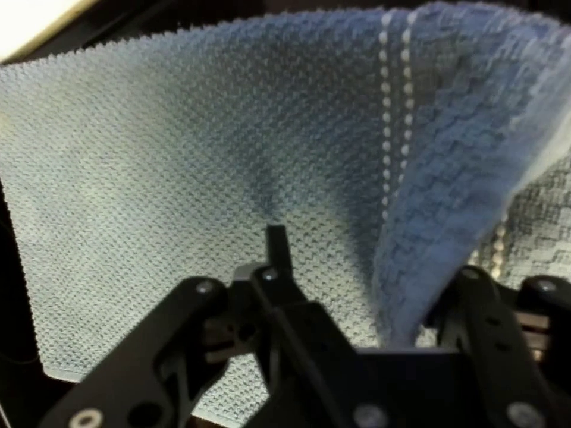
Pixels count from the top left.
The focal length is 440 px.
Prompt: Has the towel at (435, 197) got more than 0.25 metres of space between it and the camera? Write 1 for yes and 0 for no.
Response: 0

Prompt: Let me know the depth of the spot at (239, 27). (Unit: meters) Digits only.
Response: 0.170

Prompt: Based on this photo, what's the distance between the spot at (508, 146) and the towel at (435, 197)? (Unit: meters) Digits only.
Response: 0.025

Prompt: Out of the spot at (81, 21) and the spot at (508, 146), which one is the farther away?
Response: spot at (81, 21)

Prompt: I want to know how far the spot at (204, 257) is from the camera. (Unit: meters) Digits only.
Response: 0.223

